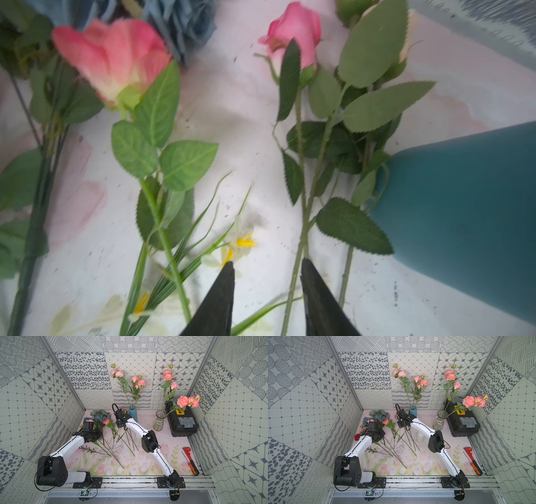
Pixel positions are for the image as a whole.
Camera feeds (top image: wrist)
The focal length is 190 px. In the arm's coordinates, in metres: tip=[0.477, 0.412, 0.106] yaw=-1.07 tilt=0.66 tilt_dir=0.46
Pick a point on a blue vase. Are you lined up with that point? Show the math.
Blue vase: at (464, 203)
Where the gripper would land if lowered vertically: (264, 241)
Gap right in the image: about 0.096 m
Gap up in the image: about 0.032 m
Image right, in the arm's axes = (cos(yaw), sin(yaw)) = (cos(-1.07), sin(-1.07)) = (0.480, -0.877)
Image up, in the arm's axes = (-sin(yaw), cos(yaw)) = (0.877, 0.480)
Move = gap right * image right + gap up * image up = 0.096 * (0.480, -0.877) + 0.032 * (0.877, 0.480) = (0.074, -0.069) m
Goal = tip + move = (0.477, 0.412) + (0.074, -0.069) = (0.551, 0.343) m
Distance to move = sqrt(0.074^2 + (-0.069)^2) = 0.101 m
Lined up (within 0.02 m)? 0.101 >= 0.02, so no
